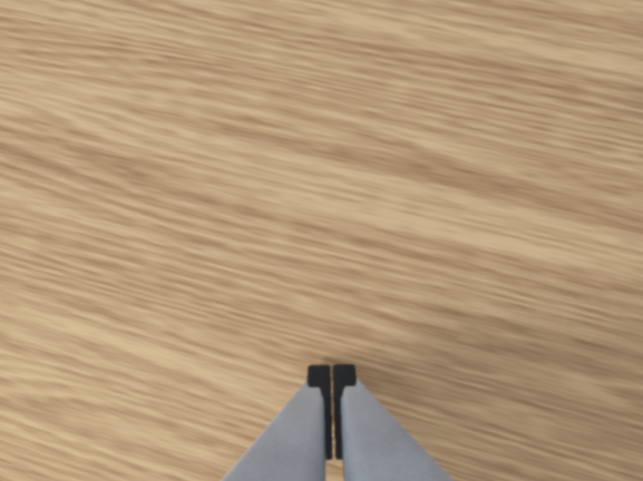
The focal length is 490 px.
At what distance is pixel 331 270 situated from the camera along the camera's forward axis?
6.54 inches

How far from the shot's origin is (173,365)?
0.17 m

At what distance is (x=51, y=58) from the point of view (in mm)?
183

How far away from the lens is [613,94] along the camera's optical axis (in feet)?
0.53

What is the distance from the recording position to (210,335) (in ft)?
0.55

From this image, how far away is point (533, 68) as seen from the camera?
0.17m

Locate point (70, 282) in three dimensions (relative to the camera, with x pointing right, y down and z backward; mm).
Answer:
(-90, 15, -175)

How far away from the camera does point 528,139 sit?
16.3cm

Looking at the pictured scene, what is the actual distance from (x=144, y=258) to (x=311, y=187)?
6.4 centimetres

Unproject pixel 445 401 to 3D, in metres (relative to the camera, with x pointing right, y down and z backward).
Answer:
(0.040, 0.052, -0.159)

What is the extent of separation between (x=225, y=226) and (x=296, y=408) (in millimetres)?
70

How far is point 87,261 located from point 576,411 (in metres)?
0.17

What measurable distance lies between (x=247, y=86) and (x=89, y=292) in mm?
93

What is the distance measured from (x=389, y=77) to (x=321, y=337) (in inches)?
3.64

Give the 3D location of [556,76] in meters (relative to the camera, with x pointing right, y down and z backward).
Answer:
(0.078, -0.055, -0.164)

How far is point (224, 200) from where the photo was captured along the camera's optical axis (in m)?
0.17

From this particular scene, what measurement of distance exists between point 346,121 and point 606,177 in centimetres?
8.7

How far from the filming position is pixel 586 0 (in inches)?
6.51
